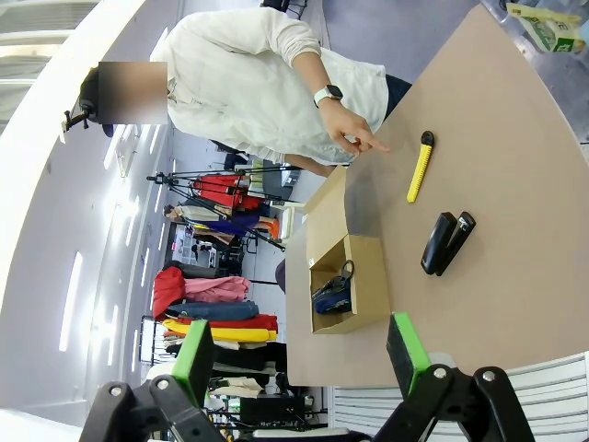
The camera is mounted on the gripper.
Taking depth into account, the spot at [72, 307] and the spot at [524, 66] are 13.0 feet apart.
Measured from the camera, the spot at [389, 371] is 2.1 feet away.
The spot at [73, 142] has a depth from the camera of 8.9 feet.
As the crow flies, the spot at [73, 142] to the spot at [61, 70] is 2.5 feet.
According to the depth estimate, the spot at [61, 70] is 7.1 feet from the camera.
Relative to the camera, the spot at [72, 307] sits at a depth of 9.8 feet.
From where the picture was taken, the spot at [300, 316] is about 3.9 feet away.
